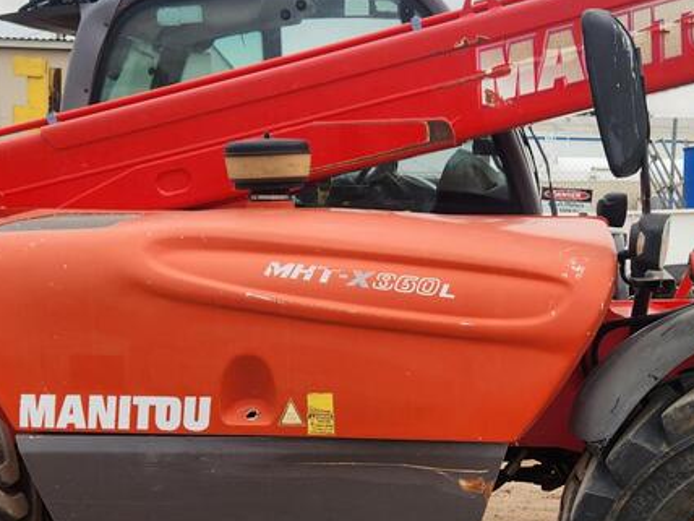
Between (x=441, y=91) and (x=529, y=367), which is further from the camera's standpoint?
(x=441, y=91)

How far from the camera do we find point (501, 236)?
9.53 ft

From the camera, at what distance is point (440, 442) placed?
2.80 meters

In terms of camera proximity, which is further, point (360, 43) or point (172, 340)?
point (360, 43)

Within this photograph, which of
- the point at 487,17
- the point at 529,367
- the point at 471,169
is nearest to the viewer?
the point at 529,367

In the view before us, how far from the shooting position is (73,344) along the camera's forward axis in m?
2.87

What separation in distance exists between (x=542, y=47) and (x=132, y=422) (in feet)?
5.47

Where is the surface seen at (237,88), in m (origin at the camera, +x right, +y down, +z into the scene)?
(-0.35, -0.54, 3.38)

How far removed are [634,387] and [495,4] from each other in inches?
51.7

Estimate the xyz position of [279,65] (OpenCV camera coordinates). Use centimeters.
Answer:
(-21, -61, 339)

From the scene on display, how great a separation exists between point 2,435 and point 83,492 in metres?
0.36

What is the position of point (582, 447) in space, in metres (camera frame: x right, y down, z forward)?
(0.71, 0.56, 3.13)

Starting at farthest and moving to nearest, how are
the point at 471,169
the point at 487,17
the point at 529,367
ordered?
the point at 471,169, the point at 487,17, the point at 529,367

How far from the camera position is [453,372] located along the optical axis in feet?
9.04

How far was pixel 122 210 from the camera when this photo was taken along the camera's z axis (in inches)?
137

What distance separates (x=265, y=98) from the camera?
338 centimetres

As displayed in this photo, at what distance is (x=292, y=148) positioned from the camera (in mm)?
2949

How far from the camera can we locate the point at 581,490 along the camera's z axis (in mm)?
2738

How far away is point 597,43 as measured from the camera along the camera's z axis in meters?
2.60

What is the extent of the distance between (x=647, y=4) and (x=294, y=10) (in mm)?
1514

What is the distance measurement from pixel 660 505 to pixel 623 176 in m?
0.86

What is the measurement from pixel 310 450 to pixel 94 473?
61cm
